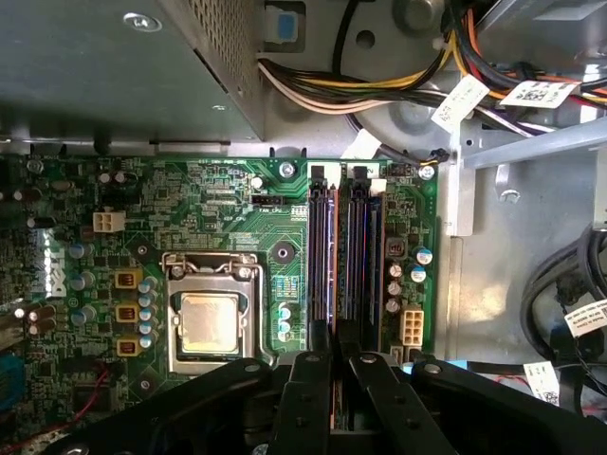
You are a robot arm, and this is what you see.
1. The point at [228, 98] is how far from the camera (cm)? Return JSON.
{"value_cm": 11.6}
2. Say the depth of the point at [542, 111]. In cm, please. Return JSON.
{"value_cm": 19.5}
3. Who's farther from the camera here, the point at [314, 239] or the point at [479, 332]? Return JSON.
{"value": "point at [479, 332]"}
4. From the camera, how far is the point at [501, 378] (cm)? Return JSON.
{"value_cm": 21.0}
5. What depth does the camera see the point at [152, 387] at (cm)? Return JSON.
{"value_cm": 20.5}
6. Report the depth value at the point at [471, 190]. In cm, please. Return JSON.
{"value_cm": 20.1}
